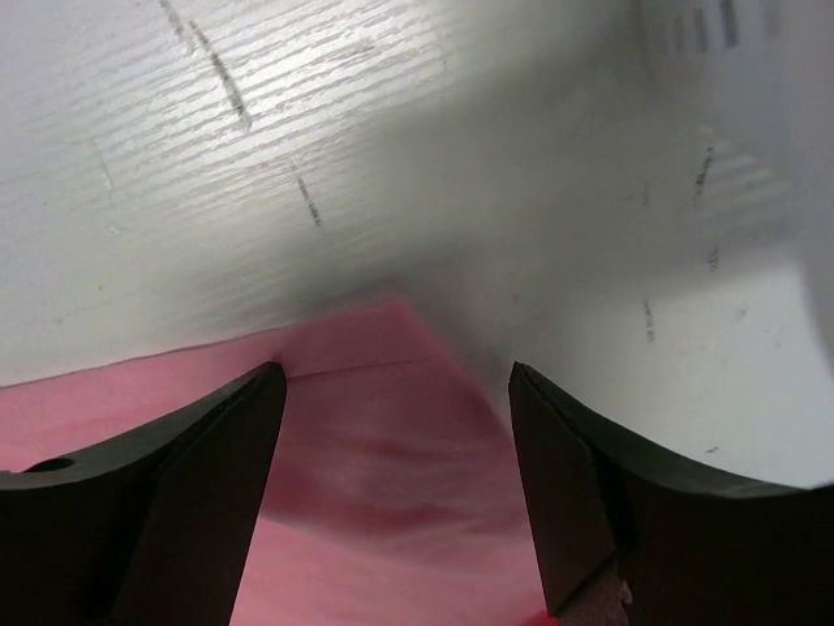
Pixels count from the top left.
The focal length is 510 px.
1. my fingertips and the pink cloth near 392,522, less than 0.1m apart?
yes
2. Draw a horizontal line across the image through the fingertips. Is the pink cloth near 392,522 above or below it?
below
